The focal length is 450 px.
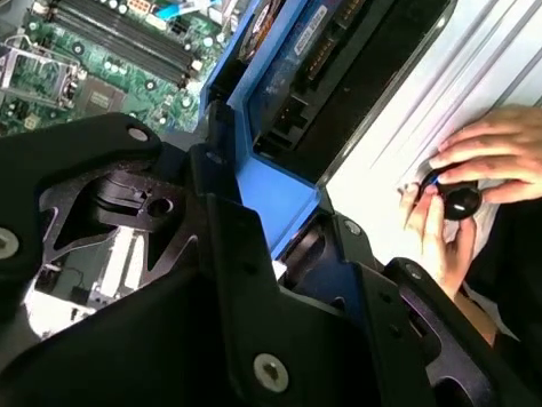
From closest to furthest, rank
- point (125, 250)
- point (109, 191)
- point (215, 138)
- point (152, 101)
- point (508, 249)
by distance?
point (109, 191) < point (215, 138) < point (152, 101) < point (125, 250) < point (508, 249)

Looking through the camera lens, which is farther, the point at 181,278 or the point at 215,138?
the point at 215,138

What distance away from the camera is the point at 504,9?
1.460 ft

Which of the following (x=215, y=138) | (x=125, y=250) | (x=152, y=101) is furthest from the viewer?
(x=125, y=250)

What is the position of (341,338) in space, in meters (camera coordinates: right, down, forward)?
(0.013, 0.026, 0.088)

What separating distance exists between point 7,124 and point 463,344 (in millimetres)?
473

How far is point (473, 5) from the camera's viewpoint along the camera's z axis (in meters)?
0.441

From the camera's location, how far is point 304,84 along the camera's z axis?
129 millimetres

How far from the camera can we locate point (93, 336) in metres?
0.063

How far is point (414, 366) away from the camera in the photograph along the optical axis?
0.085m

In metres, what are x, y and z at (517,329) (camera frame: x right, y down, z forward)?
(0.392, 0.201, 0.761)

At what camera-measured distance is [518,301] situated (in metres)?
0.757

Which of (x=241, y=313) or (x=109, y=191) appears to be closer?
(x=241, y=313)

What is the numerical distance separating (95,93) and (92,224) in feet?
1.227

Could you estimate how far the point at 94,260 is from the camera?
434 mm

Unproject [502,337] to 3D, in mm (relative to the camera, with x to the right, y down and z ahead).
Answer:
(349, 203, 721)

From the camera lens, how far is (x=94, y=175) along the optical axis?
0.091 m

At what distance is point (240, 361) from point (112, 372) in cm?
1.8

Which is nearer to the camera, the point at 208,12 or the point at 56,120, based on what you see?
the point at 208,12

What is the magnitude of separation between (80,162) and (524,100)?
0.522m

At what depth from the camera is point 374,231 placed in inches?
22.66

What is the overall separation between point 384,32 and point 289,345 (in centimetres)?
8.7

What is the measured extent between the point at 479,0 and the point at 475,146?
14.2cm
